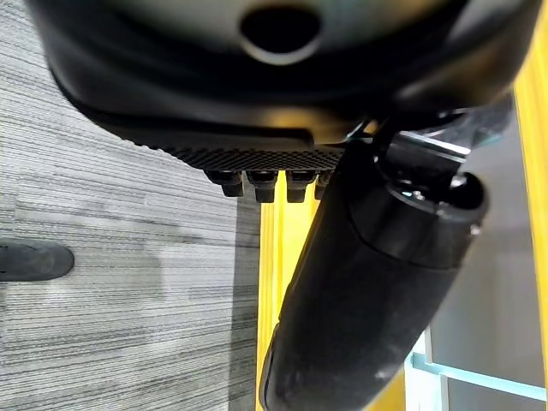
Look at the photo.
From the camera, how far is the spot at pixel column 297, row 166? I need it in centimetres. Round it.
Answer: 9cm.
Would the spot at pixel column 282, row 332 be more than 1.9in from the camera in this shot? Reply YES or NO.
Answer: YES.
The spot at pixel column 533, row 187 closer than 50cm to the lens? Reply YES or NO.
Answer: YES.
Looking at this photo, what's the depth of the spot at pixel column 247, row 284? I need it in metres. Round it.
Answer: 0.67m.
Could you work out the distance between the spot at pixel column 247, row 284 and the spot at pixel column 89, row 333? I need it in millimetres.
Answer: 327mm.
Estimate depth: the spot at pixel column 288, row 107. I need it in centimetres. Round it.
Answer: 6cm.
